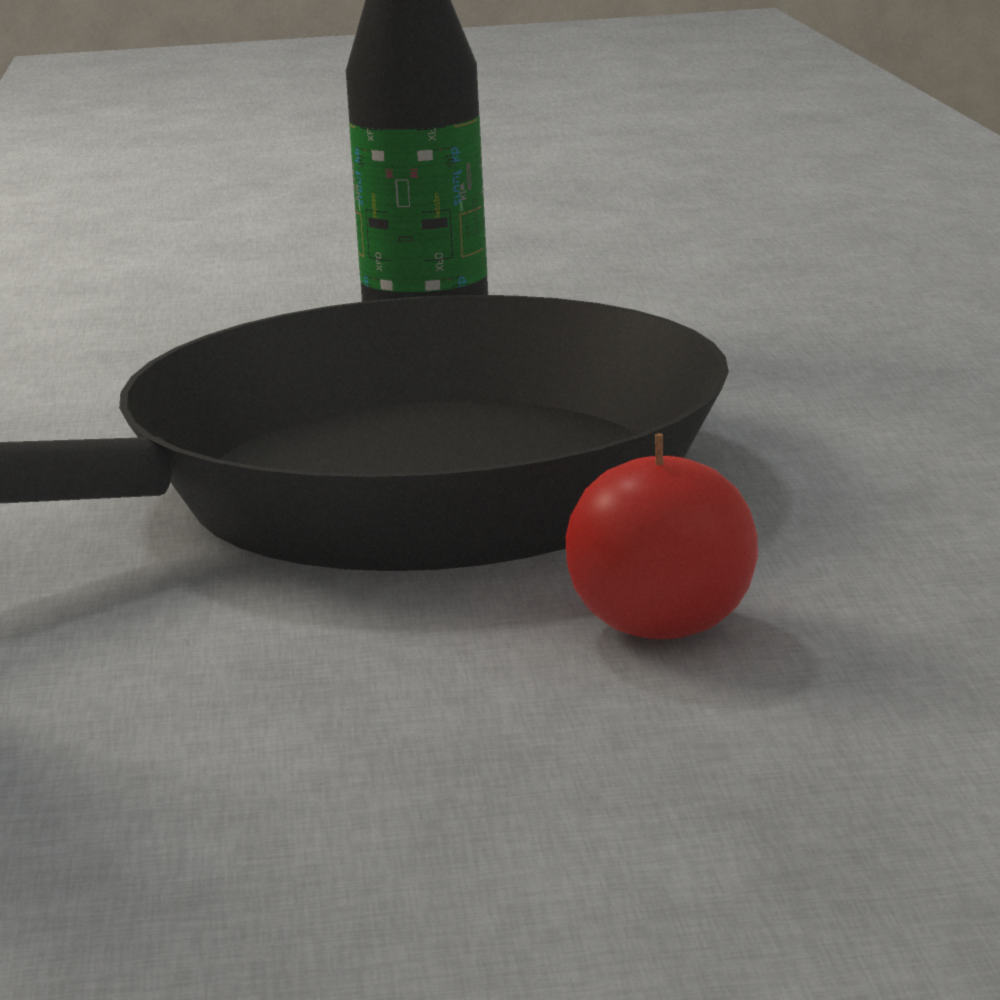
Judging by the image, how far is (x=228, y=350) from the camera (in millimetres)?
950

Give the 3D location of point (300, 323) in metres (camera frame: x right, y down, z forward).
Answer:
(-0.088, -0.077, 0.973)

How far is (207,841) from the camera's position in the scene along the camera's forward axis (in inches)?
24.45

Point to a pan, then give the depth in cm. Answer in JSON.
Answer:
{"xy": [393, 419], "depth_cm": 95.9}

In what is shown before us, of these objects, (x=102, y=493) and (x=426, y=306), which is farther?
(x=426, y=306)

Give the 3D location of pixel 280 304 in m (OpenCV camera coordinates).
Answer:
(-0.115, -0.103, 1.164)

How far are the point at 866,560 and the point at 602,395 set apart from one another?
19.1 centimetres

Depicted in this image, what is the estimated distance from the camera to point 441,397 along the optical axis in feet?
3.215

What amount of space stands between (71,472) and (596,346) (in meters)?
0.261

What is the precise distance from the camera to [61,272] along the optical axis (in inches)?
49.29

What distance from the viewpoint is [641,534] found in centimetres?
70.5

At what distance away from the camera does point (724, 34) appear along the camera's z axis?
1.961 metres

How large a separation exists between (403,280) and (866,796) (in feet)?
1.495

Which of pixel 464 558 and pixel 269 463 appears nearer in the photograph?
pixel 464 558

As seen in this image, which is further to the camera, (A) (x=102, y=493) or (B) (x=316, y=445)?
(B) (x=316, y=445)

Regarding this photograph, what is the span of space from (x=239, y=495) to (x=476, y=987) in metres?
0.295

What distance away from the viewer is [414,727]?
683 millimetres

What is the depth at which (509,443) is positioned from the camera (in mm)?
921
